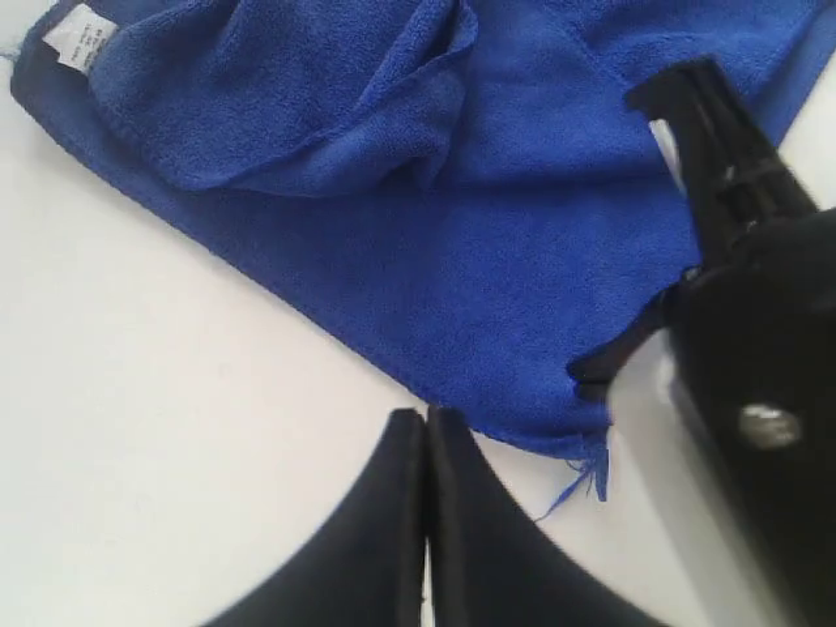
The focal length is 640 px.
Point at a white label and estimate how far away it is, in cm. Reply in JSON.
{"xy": [82, 33], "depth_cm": 28.2}
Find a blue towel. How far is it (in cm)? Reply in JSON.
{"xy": [431, 170], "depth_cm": 27.1}
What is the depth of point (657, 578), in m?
0.270
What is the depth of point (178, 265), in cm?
28.6
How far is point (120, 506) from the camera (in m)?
0.269
